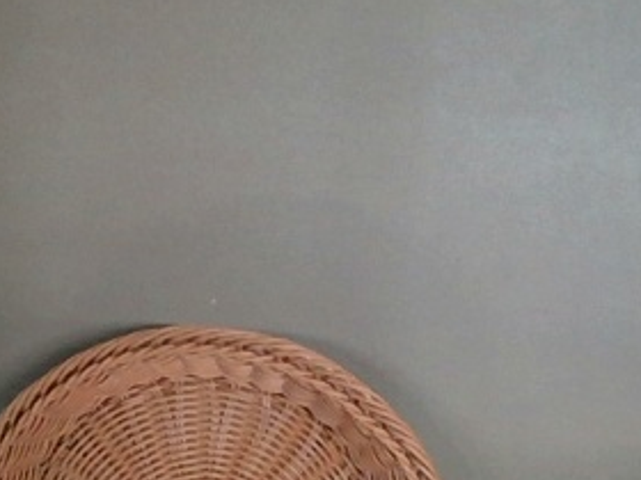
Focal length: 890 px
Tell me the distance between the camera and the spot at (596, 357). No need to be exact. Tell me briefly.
The depth is 0.56 m.
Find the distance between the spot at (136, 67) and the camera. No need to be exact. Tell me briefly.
I'd estimate 0.52 m.
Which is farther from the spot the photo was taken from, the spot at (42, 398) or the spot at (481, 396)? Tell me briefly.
The more distant is the spot at (481, 396).
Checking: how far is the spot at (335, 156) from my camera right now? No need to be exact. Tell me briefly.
Approximately 0.53 m.
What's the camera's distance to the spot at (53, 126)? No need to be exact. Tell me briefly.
0.51 m, roughly.
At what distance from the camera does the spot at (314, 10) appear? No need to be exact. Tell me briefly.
Maybe 0.52 m.
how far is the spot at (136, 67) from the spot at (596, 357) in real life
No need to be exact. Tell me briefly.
I'd say 0.32 m.
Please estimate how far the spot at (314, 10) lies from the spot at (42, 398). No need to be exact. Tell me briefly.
They're about 0.27 m apart.
